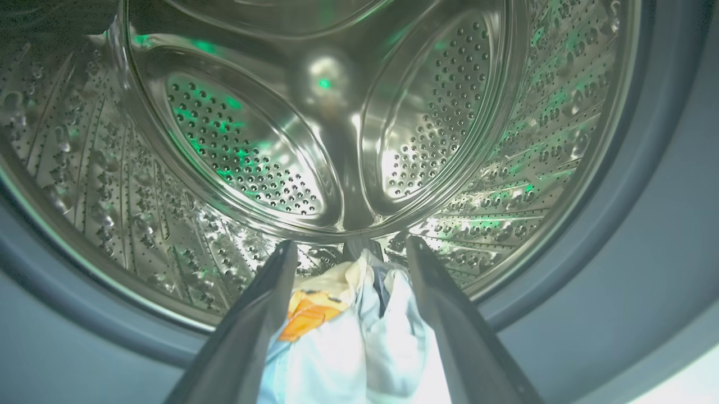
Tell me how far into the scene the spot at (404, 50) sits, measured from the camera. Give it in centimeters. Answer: 30.7 cm or so.
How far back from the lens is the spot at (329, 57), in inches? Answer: About 11.9 in.
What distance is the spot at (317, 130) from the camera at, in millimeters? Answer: The spot at (317, 130) sits about 339 mm away.
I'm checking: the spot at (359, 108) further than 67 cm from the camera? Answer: no
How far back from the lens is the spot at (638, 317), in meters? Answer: Roughly 0.096 m.
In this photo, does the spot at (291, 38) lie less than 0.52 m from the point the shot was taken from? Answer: yes
